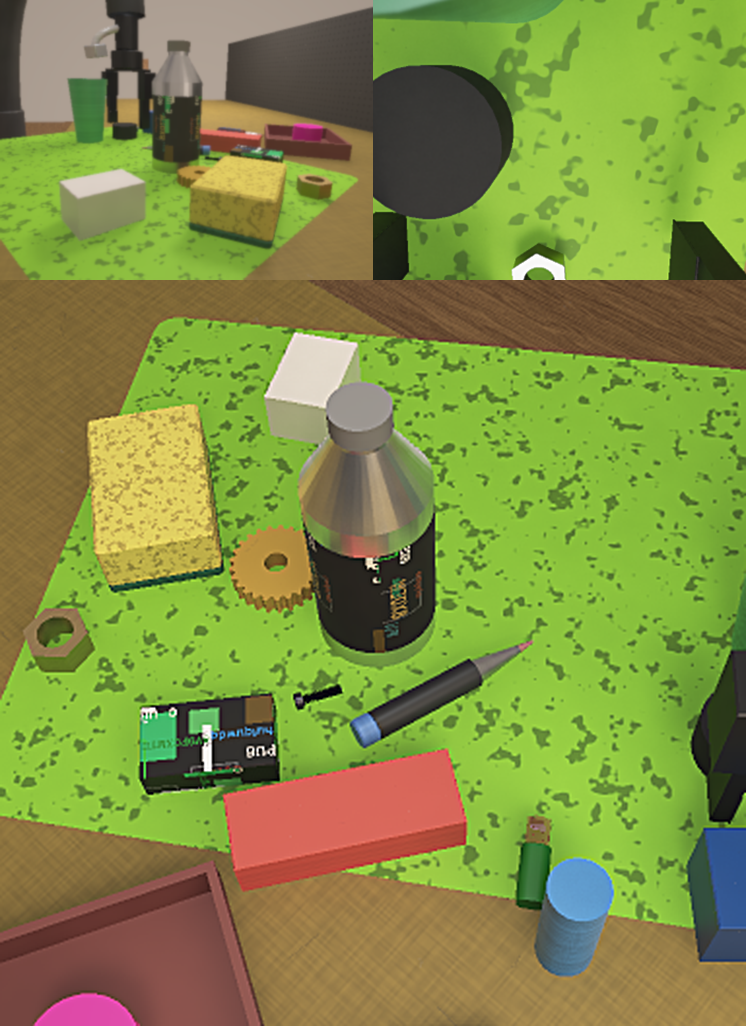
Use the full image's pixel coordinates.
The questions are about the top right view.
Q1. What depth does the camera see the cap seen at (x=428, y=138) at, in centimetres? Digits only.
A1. 12.8

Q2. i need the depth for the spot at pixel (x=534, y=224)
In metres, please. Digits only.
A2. 0.161

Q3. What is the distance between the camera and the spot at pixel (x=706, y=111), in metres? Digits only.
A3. 0.151

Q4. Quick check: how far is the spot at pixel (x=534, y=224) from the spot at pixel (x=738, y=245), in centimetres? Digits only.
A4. 8.1

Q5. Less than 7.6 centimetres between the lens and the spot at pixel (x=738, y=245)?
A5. no

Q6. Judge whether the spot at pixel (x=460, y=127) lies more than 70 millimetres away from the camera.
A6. yes

